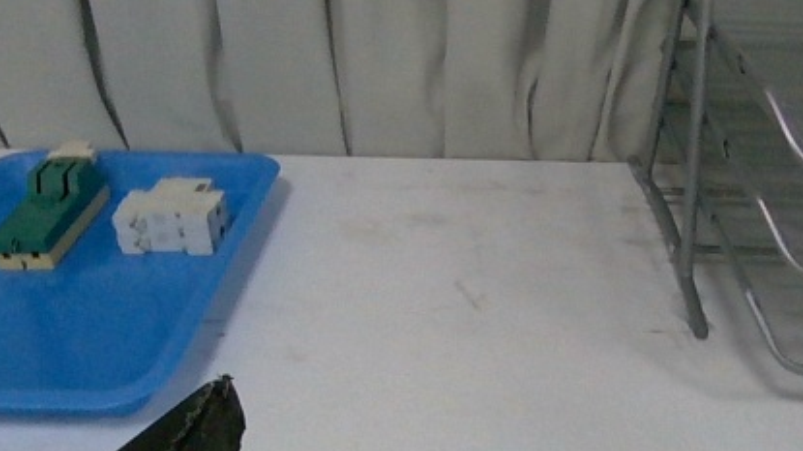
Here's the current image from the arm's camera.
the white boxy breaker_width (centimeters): 8.7
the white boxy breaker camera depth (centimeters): 59.5
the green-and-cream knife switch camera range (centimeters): 61.2
